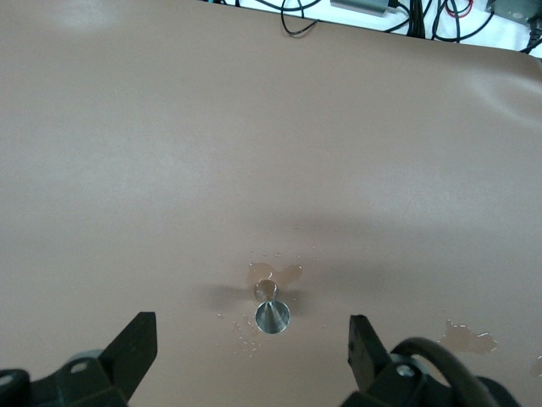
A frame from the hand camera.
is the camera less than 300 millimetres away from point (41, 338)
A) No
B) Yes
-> A)
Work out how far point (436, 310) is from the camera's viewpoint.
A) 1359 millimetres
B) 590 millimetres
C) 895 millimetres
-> B)
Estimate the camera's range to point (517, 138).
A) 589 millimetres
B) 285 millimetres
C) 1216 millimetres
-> A)
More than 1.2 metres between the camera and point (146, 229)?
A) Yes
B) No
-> B)
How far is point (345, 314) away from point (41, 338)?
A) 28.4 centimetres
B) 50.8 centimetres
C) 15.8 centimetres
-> B)
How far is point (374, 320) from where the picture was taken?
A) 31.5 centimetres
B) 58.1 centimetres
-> B)
